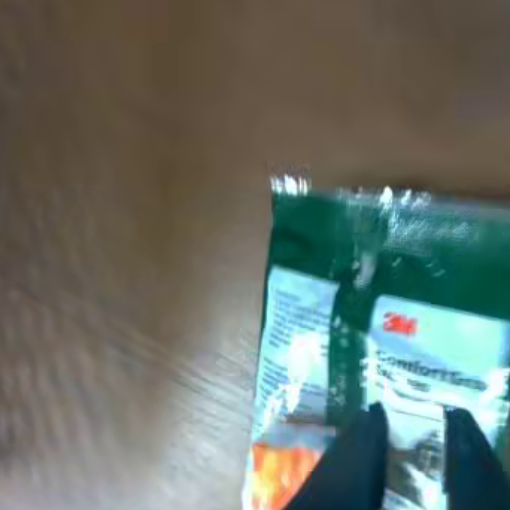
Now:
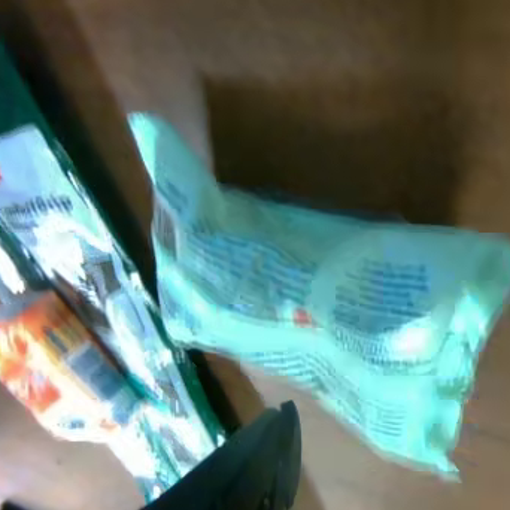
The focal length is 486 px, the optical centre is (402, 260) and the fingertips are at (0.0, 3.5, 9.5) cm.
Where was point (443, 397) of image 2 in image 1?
out of view
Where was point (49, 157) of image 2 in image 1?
[501, 351]
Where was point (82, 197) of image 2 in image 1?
[505, 393]
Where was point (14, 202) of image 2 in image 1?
[417, 361]
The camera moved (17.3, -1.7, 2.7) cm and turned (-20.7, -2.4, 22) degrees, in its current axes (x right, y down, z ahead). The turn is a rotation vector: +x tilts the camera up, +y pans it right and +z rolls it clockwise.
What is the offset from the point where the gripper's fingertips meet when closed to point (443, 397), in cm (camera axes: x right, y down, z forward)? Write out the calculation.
Match in image 1: out of view, so can't triangulate
Depth ≈ 12.3 cm
Right of the camera = (x − centre x) × depth / focal length = (443 − 402) × 12.3 / 486 = 1.0 cm
Down from the camera = (y − centre y) × depth / focal length = (397 − 260) × 12.3 / 486 = 3.5 cm
Offset = (right, down, depth) − fingertips = (1.0, 3.5, 12.3) − (0.0, 3.5, 9.5) = (1.0, 0.0, 2.8) cm
Between the fingers? no
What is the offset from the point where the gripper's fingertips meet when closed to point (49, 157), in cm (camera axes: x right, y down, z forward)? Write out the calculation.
Match in image 1: (501, 351)
Lens distortion: small
Corrected for the turn = (501, 351) rotated by (20.7, 2.4, -22) degrees = (517, 129)
Parallax in x = 517 − 49 = 468 px
Pixels from centre = 517 − 402 = 115 px
Depth = (focal length × move right − pixels from centre × move ahead) / parallax = (486 × 17.3 − 115 × 2.7) / 468 = (8407.8 − 310.5) / 468 = 8097.3 / 468 = 17.3 cm
Right of the camera = (x − centre x) × depth / focal length = (49 − 402) × 17.3 / 486 = -12.6 cm
Down from the camera = (y − centre y) × depth / focal length = (157 − 260) × 17.3 / 486 = -3.7 cm
Offset = (right, down, depth) − fingertips = (-12.6, -3.7, 17.3) − (0.0, 3.5, 9.5) = (-12.6, -7.2, 7.8) cm
Between the fingers? no
